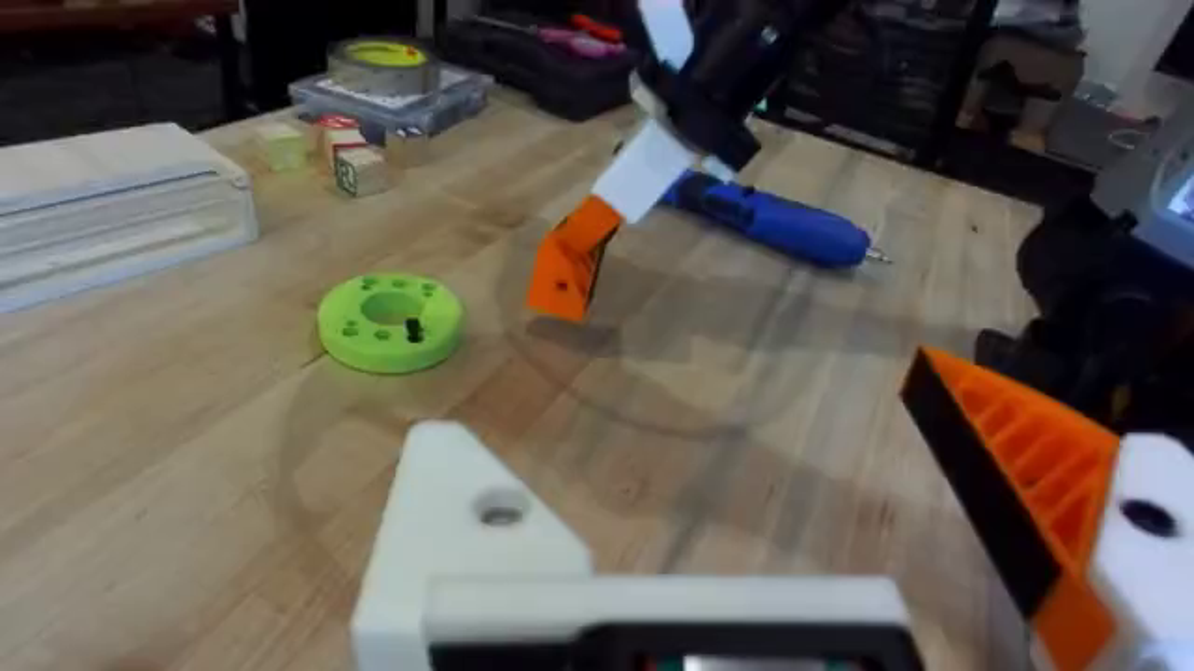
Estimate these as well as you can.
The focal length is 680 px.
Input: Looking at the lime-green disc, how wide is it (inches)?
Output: 3.4 in
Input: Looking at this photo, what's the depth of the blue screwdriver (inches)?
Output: 23.4 in
